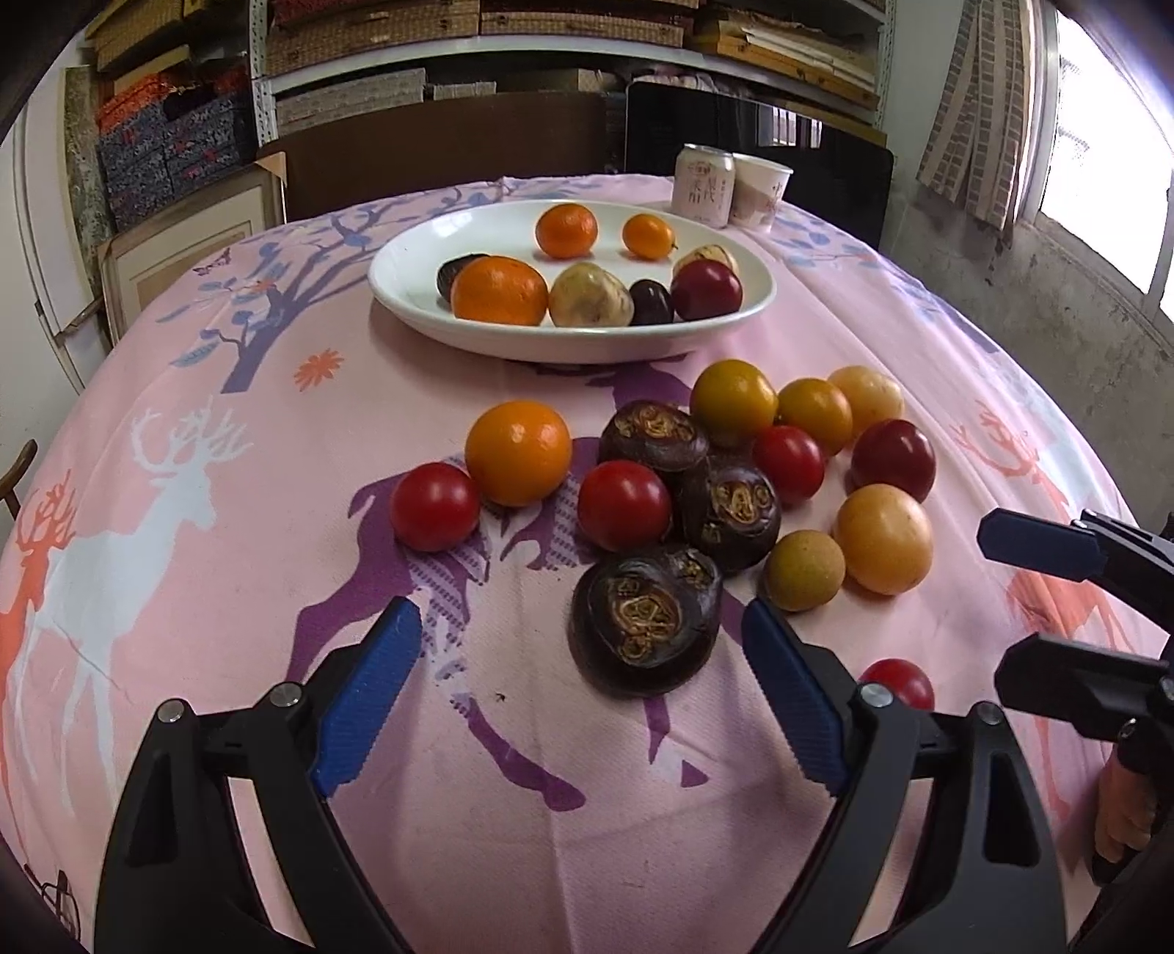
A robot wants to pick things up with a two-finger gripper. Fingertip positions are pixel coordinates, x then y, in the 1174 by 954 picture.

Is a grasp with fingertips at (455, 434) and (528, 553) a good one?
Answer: Yes

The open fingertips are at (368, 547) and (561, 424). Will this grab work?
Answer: Yes

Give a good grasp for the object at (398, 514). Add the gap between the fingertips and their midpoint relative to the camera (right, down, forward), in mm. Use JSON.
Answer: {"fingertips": [[457, 438], [526, 547]], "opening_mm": 58, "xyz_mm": [-33, 1, 158]}

